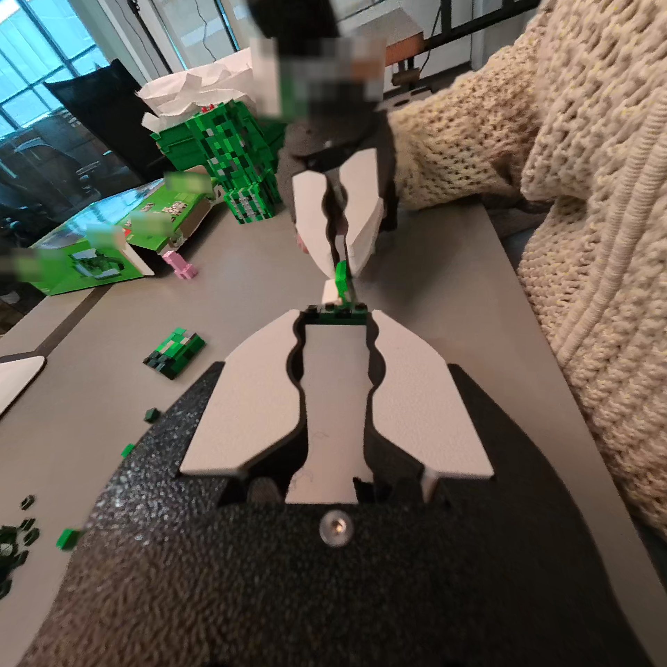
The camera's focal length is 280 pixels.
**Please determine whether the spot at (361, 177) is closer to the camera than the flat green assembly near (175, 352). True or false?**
True

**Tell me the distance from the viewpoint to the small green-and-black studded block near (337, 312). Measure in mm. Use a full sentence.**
Relative to the camera, the small green-and-black studded block near (337, 312) sits at a depth of 140 mm.

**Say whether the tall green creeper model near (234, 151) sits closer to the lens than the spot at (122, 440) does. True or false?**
False

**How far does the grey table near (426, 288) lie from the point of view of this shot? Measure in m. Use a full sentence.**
Looking through the camera, the grey table near (426, 288) is about 0.243 m away.

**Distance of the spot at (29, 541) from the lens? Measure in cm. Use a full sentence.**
In this image, the depth of the spot at (29, 541) is roughly 20.0 cm.

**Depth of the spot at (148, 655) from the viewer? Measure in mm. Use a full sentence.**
The spot at (148, 655) has a depth from the camera of 37 mm.

